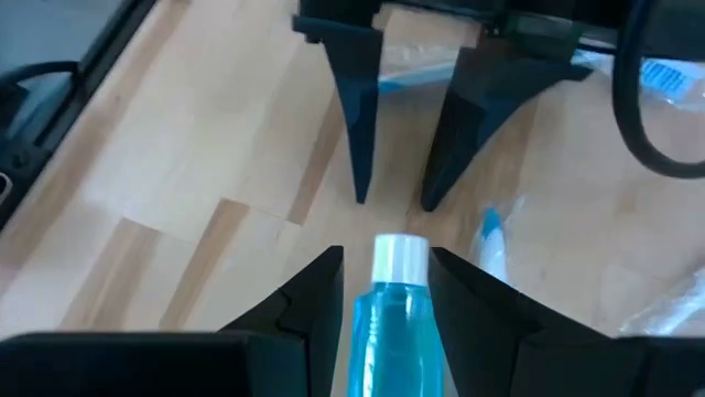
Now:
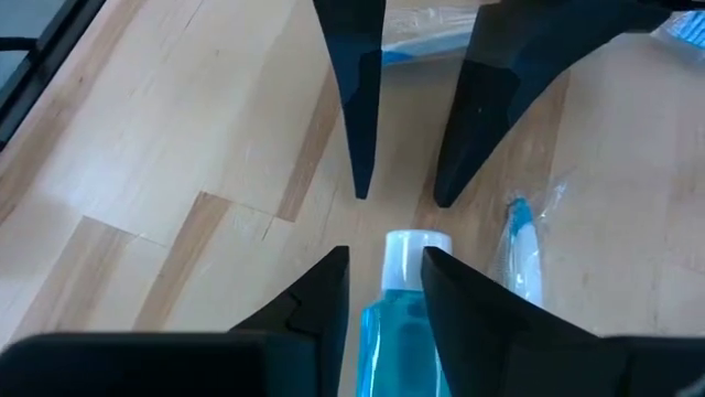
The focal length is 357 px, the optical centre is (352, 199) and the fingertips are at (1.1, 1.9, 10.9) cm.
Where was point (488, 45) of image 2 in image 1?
[464, 83]
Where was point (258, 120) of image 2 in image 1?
[272, 137]
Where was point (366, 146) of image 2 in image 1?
[365, 161]
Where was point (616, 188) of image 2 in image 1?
[569, 200]
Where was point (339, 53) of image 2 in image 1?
[345, 87]
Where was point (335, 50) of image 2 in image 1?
[341, 84]
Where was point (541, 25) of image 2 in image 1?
[503, 71]
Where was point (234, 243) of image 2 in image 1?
[251, 242]
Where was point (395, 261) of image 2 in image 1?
[383, 259]
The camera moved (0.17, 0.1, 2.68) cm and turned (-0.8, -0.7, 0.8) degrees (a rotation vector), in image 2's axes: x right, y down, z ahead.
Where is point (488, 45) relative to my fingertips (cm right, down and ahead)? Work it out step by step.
Match in image 1: (464, 83)
Lens distortion: small
With the camera's turn undone = (464, 83) rotated by (0.8, 0.7, -0.8) degrees = (468, 75)
Shift in y = 75 - 45 = 30 px
Pixels from centre = 75 - 199 = -124 px
Depth = (focal length · move down - pixels from centre · move ahead) / shift = (357 · 0.1 - (-124) · 2.68) / 30 = (35.7 - (-332.32)) / 30 = 368.02 / 30 = 12.3 cm
Right of the camera = (x - centre x) · depth / focal length = (488 - 352) · 12.3 / 357 = 4.7 cm
Down from the camera = (y - centre y) · depth / focal length = (45 - 199) · 12.3 / 357 = -5.3 cm
Offset = (right, down, depth) - fingertips = (4.7, -5.3, 12.3) - (1.1, 1.9, 10.9) = (3.6, -7.2, 1.4) cm
Would closing now pinch that exact spot? no
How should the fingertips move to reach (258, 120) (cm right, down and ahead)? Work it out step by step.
Match in image 1: (272, 137)
Lens distortion: small
With the camera's turn undone = (272, 137) rotated by (0.8, 0.7, -0.8) degrees = (275, 133)
Shift in x = 275 - 258 = 17 px
Pixels from centre = 275 - 352 = -77 px
Depth = (focal length · move right - pixels from centre · move ahead) / shift = (357 · 0.17 - (-77) · 2.68) / 17 = (60.69 - (-206.36)) / 17 = 267.05 / 17 = 15.7 cm
Right of the camera = (x - centre x) · depth / focal length = (258 - 352) · 15.7 / 357 = -4.1 cm
Down from the camera = (y - centre y) · depth / focal length = (120 - 199) · 15.7 / 357 = -3.5 cm
Offset = (right, down, depth) - fingertips = (-4.1, -3.5, 15.7) - (1.1, 1.9, 10.9) = (-5.2, -5.4, 4.8) cm
Would closing now pinch that exact spot? no
